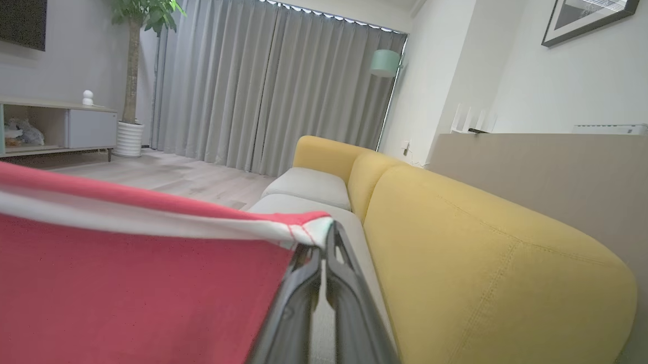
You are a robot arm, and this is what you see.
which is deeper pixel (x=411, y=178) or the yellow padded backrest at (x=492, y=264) pixel (x=411, y=178)
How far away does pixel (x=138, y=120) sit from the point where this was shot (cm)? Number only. 324.8
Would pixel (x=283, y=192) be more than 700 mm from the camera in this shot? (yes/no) Yes
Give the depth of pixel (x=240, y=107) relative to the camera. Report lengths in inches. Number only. 138.0
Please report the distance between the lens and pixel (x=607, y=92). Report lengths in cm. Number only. 89.3
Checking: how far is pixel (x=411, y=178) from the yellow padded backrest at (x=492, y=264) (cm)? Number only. 64.0
